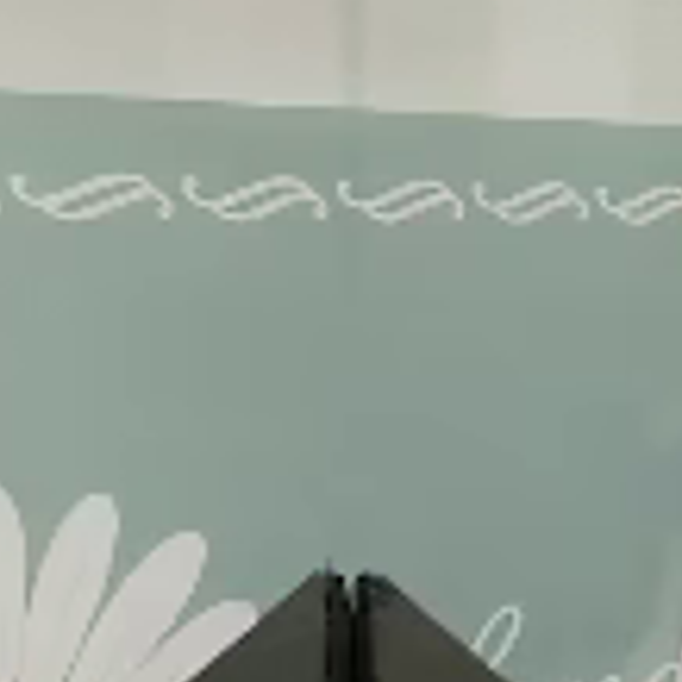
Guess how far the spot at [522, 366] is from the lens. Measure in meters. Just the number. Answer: 0.340
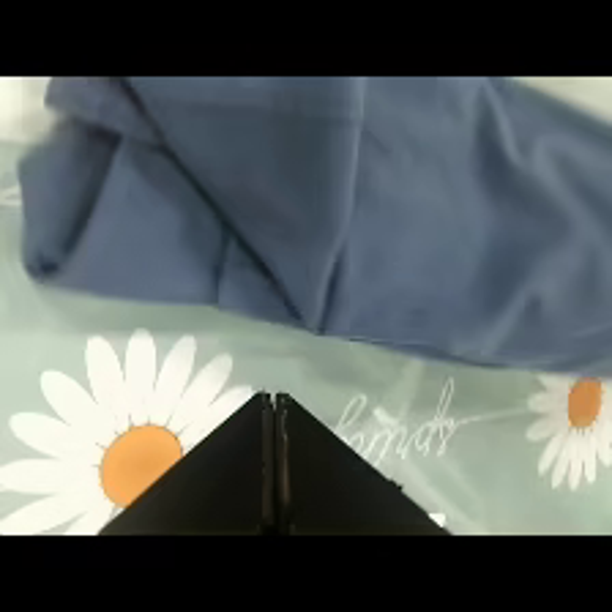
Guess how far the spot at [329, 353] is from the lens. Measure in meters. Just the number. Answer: 0.331
